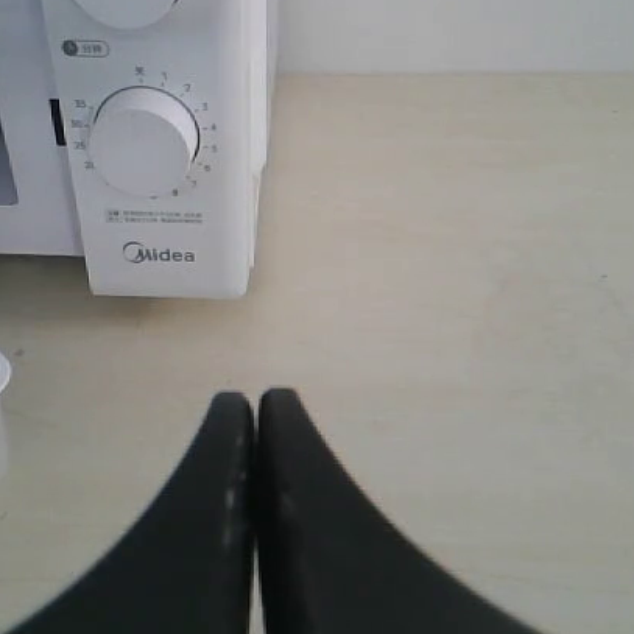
lateral gap to the microwave located at [7, 77] ... 11.2cm to the left
fingertip plane to the microwave located at [7, 77] ... 26.2cm
